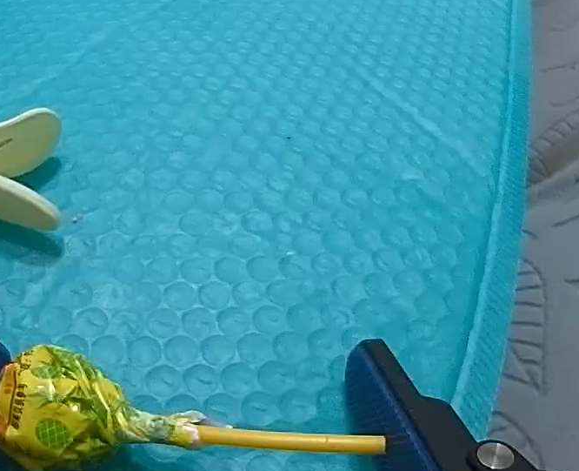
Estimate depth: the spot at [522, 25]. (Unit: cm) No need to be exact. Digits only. 23
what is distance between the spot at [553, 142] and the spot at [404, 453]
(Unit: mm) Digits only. 456
